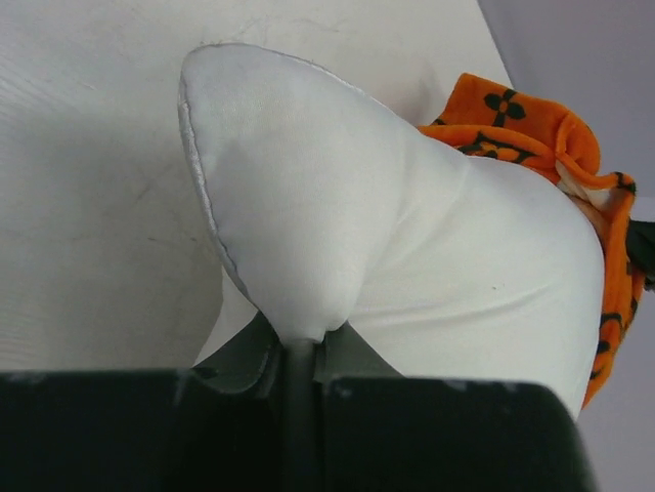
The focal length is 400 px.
depth at the spot at 79,146:
222 mm
camera-nearest of the spot at 26,353 and the spot at 637,66:
The spot at 26,353
range to the spot at 62,126:
215 mm
the spot at 555,54 depth from viewpoint:
611 mm
which nearer the spot at 111,193 or the spot at 52,58:
The spot at 52,58
range the spot at 79,146 to the spot at 52,58:
44 mm
the spot at 637,66–the spot at 62,126 distance:
726 mm
